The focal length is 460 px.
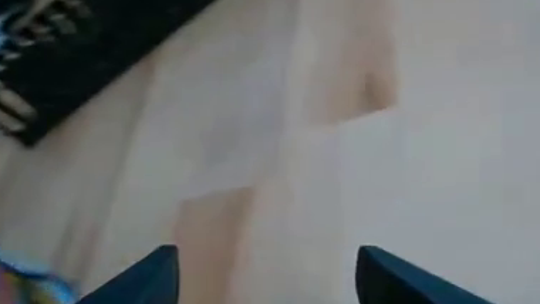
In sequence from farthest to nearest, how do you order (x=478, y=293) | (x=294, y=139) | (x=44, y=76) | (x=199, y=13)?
(x=44, y=76)
(x=199, y=13)
(x=294, y=139)
(x=478, y=293)

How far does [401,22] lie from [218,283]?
9.4cm

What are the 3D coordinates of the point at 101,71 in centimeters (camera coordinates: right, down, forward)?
(-9.0, -4.3, 24.2)

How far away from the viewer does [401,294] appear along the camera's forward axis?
8.4 cm

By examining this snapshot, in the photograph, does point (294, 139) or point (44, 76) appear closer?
point (294, 139)

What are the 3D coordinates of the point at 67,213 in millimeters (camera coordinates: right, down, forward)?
(-86, 26, 187)

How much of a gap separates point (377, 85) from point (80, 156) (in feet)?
0.46

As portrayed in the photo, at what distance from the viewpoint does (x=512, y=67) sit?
117 millimetres

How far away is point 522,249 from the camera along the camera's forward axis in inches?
3.65

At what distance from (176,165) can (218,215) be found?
0.03 metres

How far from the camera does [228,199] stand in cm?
14.2

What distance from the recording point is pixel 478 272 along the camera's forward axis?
0.09 metres

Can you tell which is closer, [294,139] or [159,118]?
[294,139]

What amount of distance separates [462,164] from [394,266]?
3.2 centimetres

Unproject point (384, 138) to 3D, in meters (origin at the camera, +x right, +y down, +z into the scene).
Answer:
(0.030, -0.003, 0.124)

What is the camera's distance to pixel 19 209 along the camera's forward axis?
0.21 metres

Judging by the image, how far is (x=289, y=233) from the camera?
12.3cm

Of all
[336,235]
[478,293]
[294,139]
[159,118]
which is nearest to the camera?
[478,293]

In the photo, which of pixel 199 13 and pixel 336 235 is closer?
pixel 336 235

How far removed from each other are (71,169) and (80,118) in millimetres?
35

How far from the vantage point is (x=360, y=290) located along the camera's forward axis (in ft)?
0.34

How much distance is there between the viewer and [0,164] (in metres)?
0.25

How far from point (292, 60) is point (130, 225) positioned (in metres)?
0.08
